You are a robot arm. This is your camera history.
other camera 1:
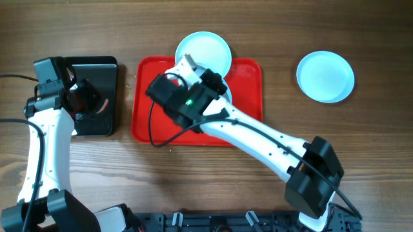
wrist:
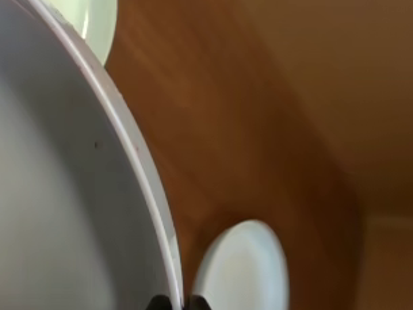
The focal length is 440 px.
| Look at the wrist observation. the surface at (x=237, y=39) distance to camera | 53 cm. |
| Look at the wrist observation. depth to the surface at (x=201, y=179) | 46 cm. |
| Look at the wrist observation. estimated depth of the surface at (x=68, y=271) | 11 cm. |
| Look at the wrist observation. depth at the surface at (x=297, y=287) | 64 cm. |
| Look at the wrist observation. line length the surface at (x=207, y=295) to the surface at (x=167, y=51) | 25 cm. |
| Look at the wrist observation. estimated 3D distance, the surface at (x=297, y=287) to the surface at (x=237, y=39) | 36 cm. |
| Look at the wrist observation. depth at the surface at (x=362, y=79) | 57 cm. |
